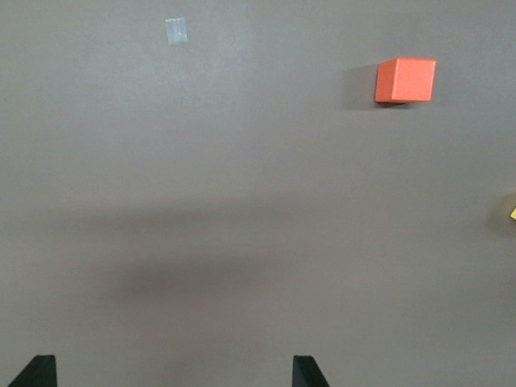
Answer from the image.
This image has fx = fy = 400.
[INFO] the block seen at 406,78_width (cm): 6.4
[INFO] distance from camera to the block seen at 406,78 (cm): 47.7
